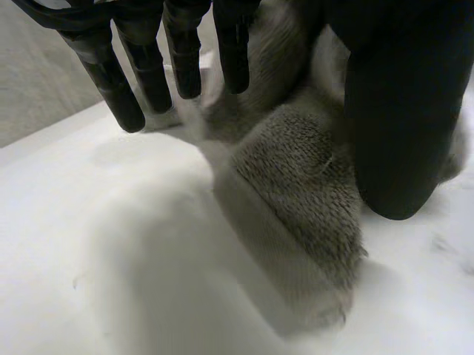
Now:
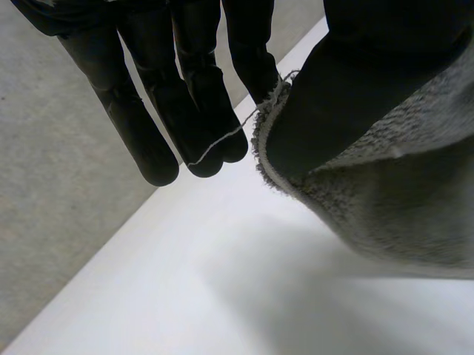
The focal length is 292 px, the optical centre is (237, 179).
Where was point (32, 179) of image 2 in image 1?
out of view
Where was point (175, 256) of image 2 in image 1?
[25, 183]
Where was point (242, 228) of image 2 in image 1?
[111, 164]
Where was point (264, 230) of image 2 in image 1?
[132, 167]
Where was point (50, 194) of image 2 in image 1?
out of view
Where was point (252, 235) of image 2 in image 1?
[118, 170]
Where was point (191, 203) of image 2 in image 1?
[71, 142]
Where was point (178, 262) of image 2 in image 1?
[26, 188]
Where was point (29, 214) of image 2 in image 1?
out of view
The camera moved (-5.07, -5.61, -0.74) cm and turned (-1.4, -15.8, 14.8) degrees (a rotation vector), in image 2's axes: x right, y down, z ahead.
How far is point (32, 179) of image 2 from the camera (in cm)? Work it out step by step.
Same point in image 1: out of view, so can't triangulate
Depth by eye ≈ 54.5 cm
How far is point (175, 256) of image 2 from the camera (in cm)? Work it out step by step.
Same point in image 1: (25, 183)
Lens distortion: small
Corrected for the turn = (25, 183) rotated by (1.4, 15.8, -14.8) degrees = (135, 213)
Disparity in y = 213 - 256 = -43 px
Pixels from centre = 213 - 179 = 34 px
Depth = (focal length * move down - pixels from centre * move ahead) / disparity = (292 * (-5.61) - 34 * (-0.74)) / (-43) = (-1638.12 - (-25.16)) / (-43) = -1612.96 / (-43) = 37.5 cm
